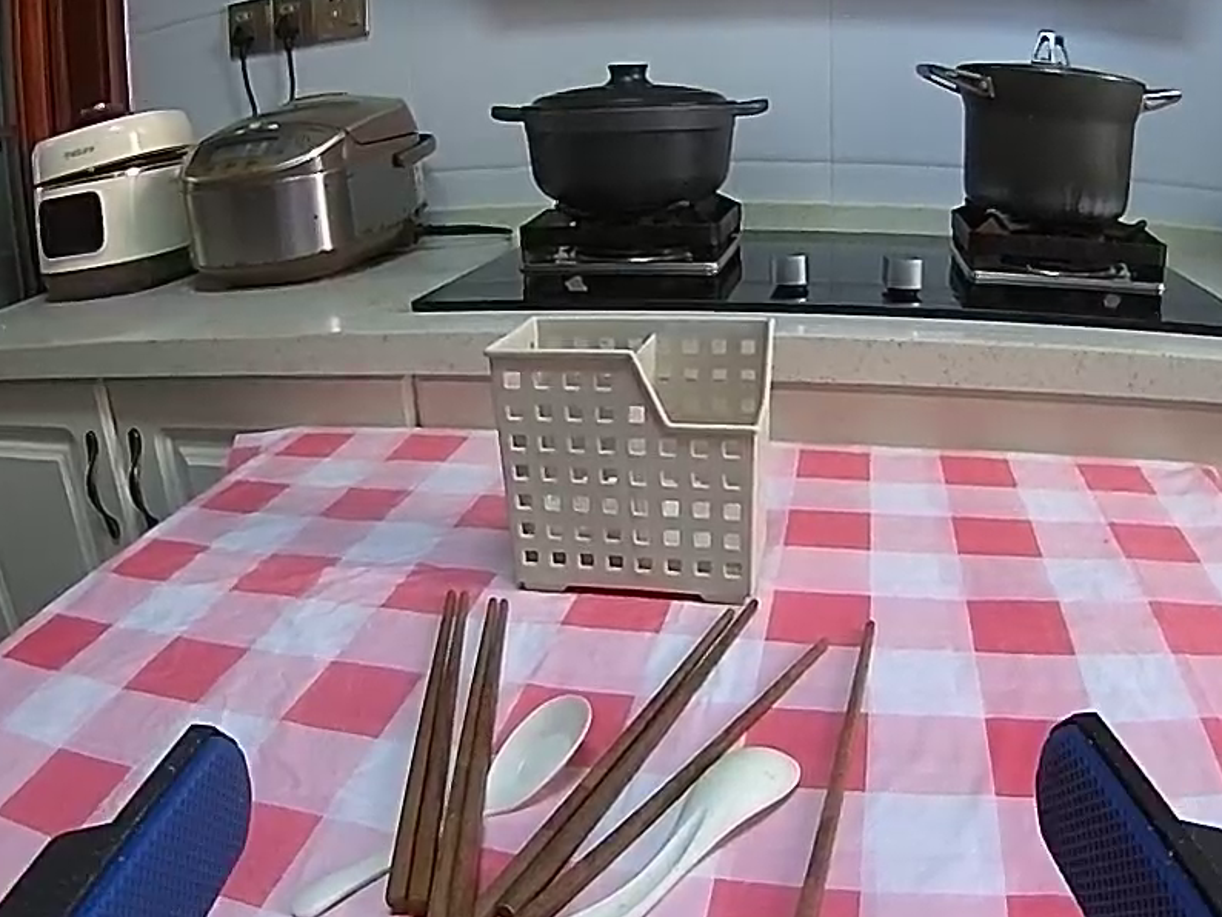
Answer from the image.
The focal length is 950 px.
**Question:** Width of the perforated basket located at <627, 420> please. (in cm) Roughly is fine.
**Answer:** about 14 centimetres

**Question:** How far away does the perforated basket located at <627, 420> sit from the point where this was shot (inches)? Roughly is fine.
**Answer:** about 20 inches

